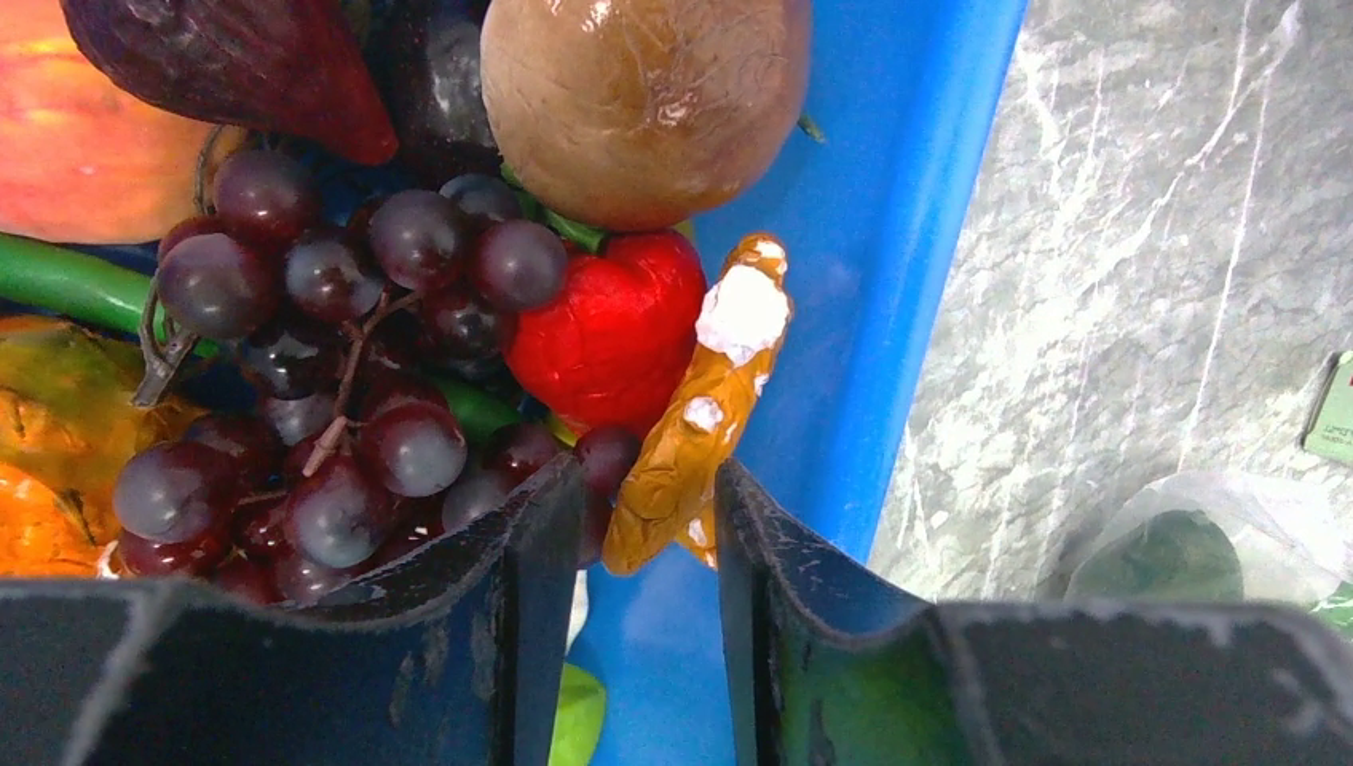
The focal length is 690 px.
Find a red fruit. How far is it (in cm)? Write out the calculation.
Position in the image: (603, 343)
Edges: (550, 408), (696, 253)
Size in the image = sqrt((696 - 550)^2 + (408 - 253)^2) = 213 px
Physical size ≈ 5.5 cm
Distance from the camera = focal length * physical size / size in the image = 690 * 5.5 / 213 = 17.8 cm
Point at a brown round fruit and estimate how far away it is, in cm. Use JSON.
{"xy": [640, 88], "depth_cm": 13.2}
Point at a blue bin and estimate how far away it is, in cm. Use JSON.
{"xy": [862, 198], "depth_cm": 15.9}
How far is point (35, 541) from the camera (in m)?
0.137
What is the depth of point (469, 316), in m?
0.156
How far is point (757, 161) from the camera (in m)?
0.154
